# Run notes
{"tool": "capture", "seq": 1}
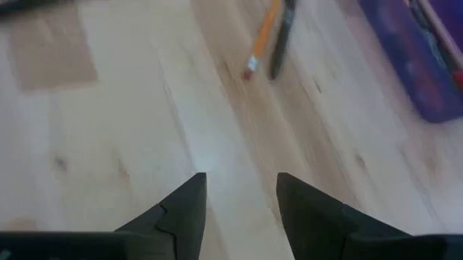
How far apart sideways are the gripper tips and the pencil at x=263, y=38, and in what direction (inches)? Right 1.2 inches
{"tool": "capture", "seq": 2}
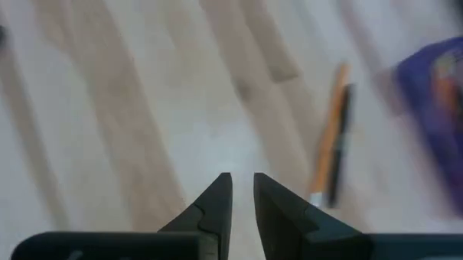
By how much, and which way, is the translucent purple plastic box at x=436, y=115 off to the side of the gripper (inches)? Right 9.3 inches
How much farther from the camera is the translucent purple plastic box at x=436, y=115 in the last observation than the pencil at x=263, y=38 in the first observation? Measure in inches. 2.2 inches
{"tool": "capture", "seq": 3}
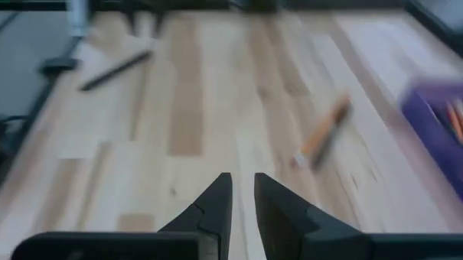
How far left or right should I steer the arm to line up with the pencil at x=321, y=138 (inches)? Right 5.0 inches
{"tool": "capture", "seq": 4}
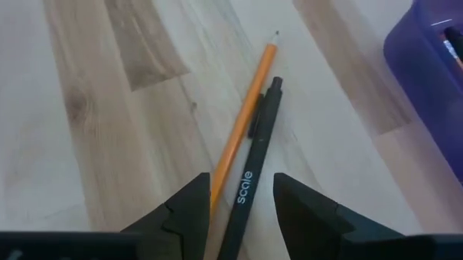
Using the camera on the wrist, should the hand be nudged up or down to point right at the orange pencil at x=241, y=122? Up
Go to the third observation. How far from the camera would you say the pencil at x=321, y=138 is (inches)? 13.3 inches
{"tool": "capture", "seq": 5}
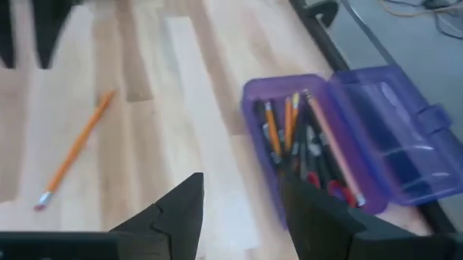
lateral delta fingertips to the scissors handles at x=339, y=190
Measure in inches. Right 5.8 inches
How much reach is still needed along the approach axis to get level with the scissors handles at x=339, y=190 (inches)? 7.4 inches
